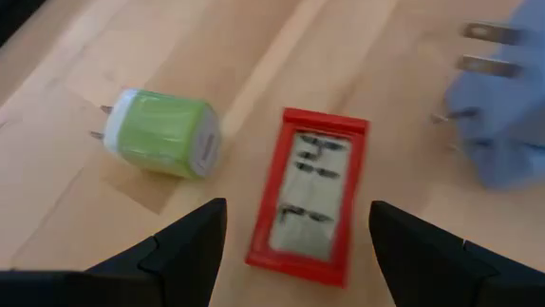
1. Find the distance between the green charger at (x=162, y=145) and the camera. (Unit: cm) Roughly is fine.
11 centimeters
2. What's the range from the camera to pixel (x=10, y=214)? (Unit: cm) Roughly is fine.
14 centimeters
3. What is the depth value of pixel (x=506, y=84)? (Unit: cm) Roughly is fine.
10 centimeters
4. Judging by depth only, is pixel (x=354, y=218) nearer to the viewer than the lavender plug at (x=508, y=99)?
no
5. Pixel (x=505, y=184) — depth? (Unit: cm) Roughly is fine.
11 centimeters
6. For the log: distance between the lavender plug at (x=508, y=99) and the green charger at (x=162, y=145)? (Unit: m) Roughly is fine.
0.12 meters
